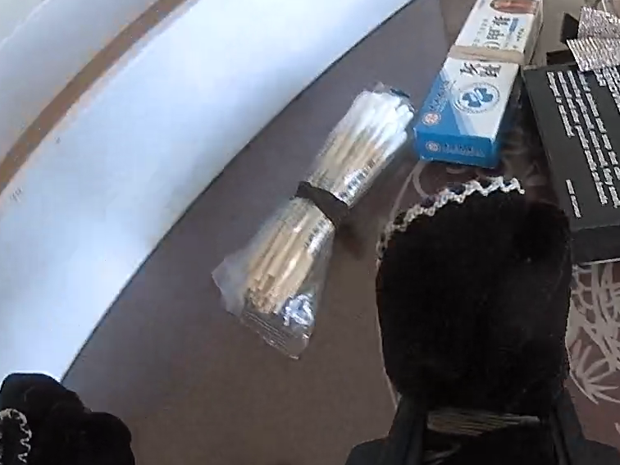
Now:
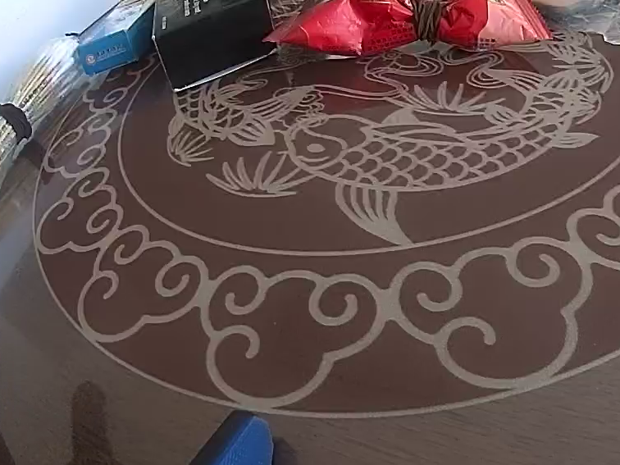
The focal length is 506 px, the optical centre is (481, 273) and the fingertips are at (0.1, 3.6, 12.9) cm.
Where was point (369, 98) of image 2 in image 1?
out of view
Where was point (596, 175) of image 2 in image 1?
out of view
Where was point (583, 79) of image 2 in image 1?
out of view
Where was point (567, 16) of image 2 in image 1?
out of view
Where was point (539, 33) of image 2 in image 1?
out of view
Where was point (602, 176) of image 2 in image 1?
out of view
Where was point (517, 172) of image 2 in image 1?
out of view
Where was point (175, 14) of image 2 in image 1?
[581, 180]
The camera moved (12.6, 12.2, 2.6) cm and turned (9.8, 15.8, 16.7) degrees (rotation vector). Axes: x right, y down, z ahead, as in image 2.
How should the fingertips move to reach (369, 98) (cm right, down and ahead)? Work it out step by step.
In image 1: out of view, so can't triangulate
Depth by eye ≈ 19.3 cm
Right of the camera ≈ -4.6 cm
Down from the camera ≈ -7.1 cm
From the fingertips = (right, down, depth) − fingertips = (-4.6, -7.1, 19.3) − (0.1, 3.6, 12.9) = (-4.7, -10.7, 6.4) cm
Would the fingertips close on that exact spot? no
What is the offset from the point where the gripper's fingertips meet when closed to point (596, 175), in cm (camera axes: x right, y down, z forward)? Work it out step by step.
In image 1: out of view, so can't triangulate
Depth by eye ≈ 16.7 cm
Right of the camera ≈ 3.9 cm
Down from the camera ≈ -3.4 cm
From the fingertips = (right, down, depth) − fingertips = (3.9, -3.4, 16.7) − (0.1, 3.6, 12.9) = (3.8, -7.0, 3.8) cm
Would the fingertips close on that exact spot? no
